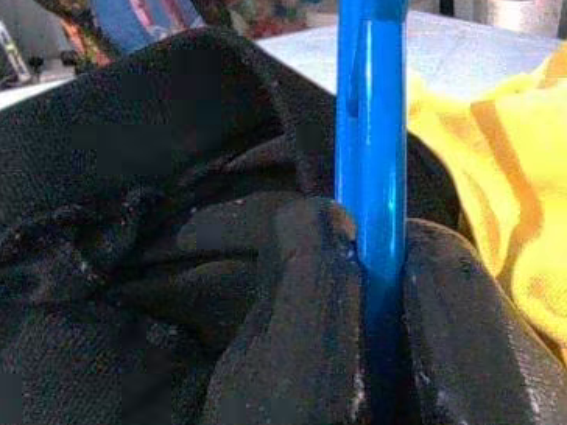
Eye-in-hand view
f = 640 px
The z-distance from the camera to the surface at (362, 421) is 0.059 m.
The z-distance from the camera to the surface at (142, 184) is 0.225 m.
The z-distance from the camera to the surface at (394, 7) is 0.086 m.
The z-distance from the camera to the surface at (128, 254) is 0.222 m.
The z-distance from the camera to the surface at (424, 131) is 0.218 m.
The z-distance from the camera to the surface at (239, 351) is 0.070 m.
